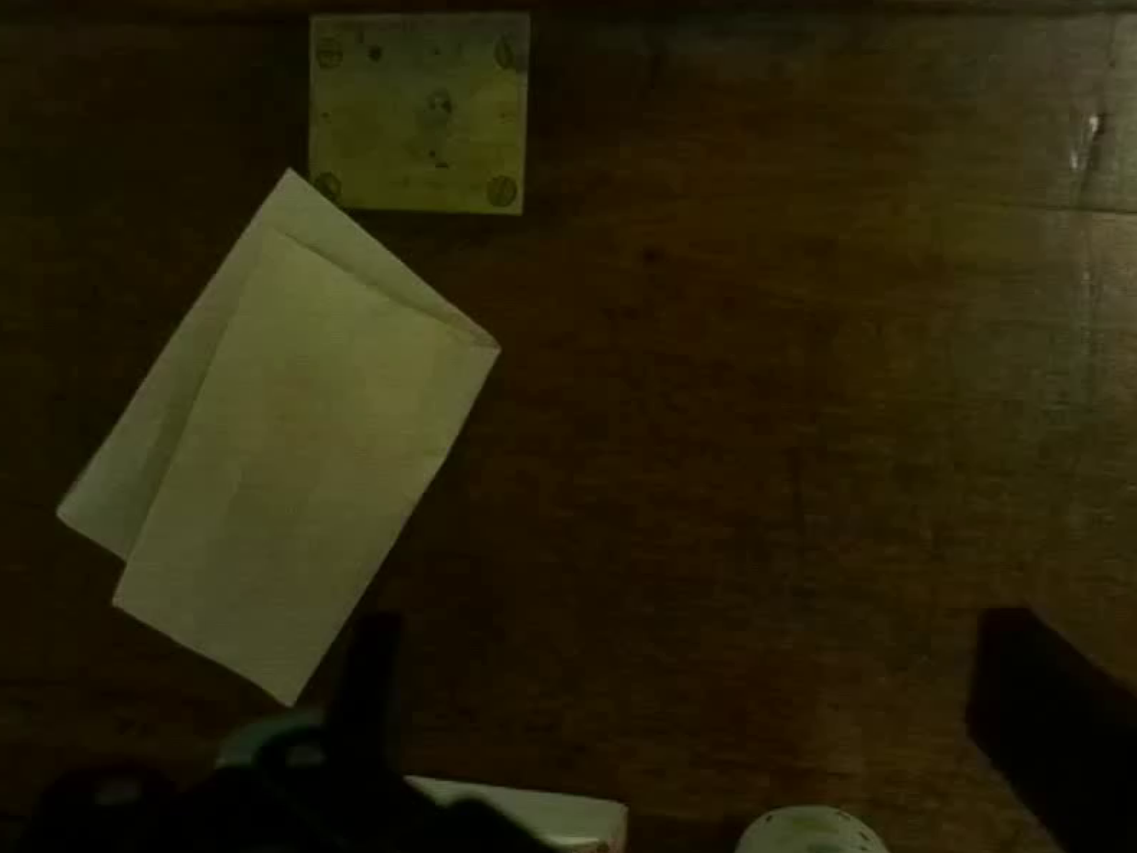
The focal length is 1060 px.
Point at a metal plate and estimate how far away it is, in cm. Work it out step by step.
Pixel: (418, 114)
Edge pixels: (309, 111), (528, 114)
Size in pixels = √((528 - 309)² + (114 - 111)²) = 219 px
True size ≈ 7.9 cm
Depth = focal length · true size / size in pixels = 1060 · 7.9 / 219 = 38.2 cm
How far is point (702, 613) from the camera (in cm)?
39.3
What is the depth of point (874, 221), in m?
0.35
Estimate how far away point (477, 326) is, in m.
0.38
